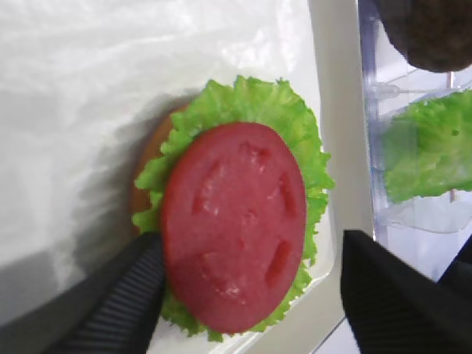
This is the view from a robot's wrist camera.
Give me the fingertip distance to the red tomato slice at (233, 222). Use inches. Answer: 1.2
